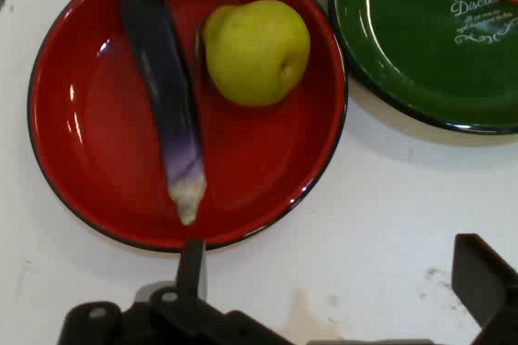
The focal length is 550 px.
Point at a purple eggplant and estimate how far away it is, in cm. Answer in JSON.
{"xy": [163, 100], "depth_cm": 41.4}
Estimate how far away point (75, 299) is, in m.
0.423
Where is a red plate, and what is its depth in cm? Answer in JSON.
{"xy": [95, 165], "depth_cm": 44.3}
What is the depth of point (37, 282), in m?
0.431
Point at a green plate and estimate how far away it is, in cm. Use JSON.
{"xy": [408, 38], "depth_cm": 43.4}
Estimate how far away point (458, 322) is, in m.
0.385
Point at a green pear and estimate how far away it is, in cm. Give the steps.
Location: (257, 50)
Opposite edges: (206, 63), (310, 44)
Size in pixels = √((310 - 206)² + (63 - 44)²) = 106 px
Actual size ≈ 7.6 cm
Depth = focal length · actual size / size in pixels = 550 · 7.6 / 106 = 39.4 cm
